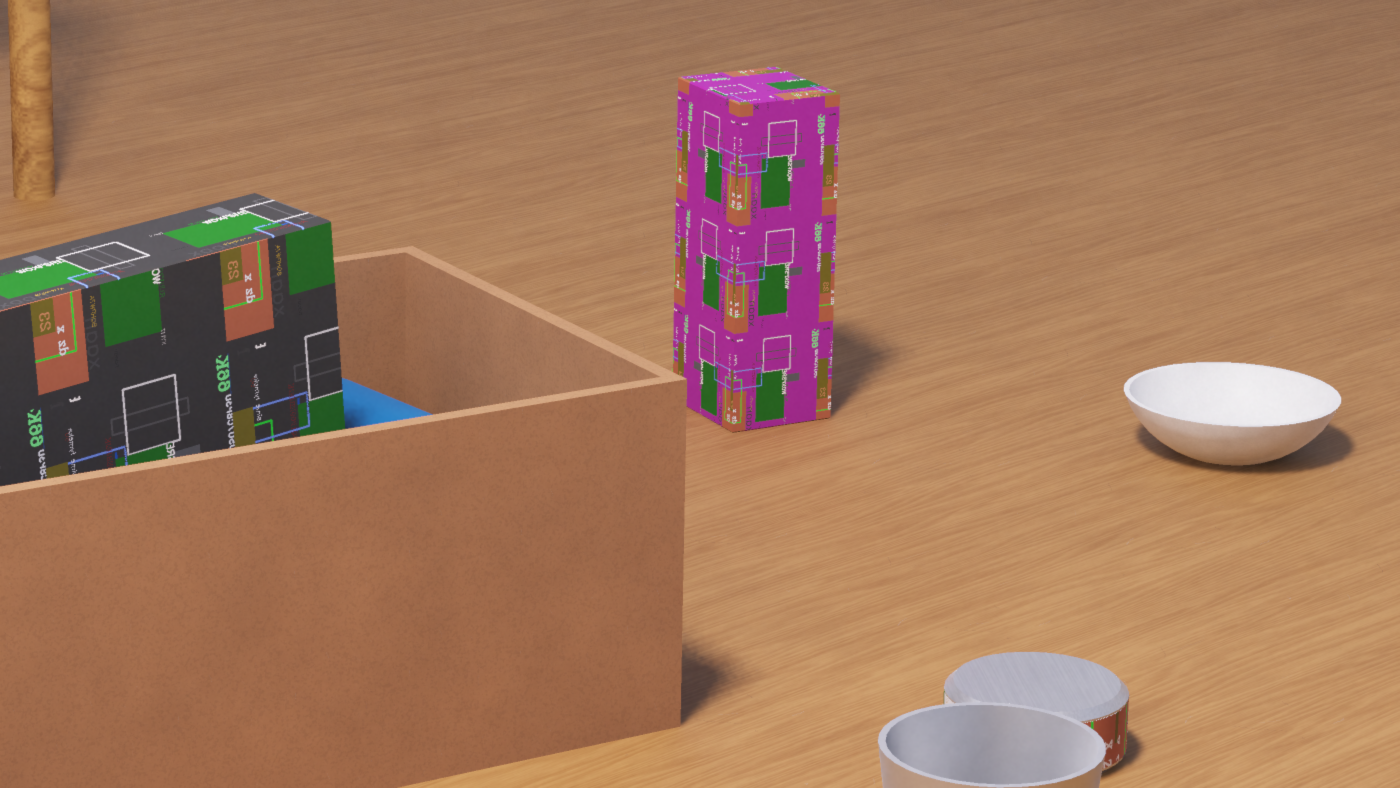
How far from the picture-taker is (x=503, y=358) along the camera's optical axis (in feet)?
6.88

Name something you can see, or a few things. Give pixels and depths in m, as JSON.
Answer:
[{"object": "box", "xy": [755, 246], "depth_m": 2.424}]

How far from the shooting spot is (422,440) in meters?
1.90

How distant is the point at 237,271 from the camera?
1966 mm

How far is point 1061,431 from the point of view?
2466 mm

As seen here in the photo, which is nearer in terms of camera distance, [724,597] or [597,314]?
[724,597]

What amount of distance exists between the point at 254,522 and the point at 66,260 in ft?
0.56

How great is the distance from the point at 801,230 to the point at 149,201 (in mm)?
644

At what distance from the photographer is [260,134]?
3099mm

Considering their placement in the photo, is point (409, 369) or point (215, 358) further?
point (409, 369)

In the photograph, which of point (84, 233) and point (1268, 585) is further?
point (84, 233)

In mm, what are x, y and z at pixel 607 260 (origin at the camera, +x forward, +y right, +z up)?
(2795, -60, 86)

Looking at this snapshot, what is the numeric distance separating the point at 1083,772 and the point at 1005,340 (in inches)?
37.80

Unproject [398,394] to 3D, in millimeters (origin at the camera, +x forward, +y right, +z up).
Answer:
(2187, -153, 0)

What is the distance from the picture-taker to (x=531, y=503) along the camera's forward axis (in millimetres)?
1941

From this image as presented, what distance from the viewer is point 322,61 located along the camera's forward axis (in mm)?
3325

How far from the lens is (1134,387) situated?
244.7cm

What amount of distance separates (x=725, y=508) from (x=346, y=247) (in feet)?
1.86
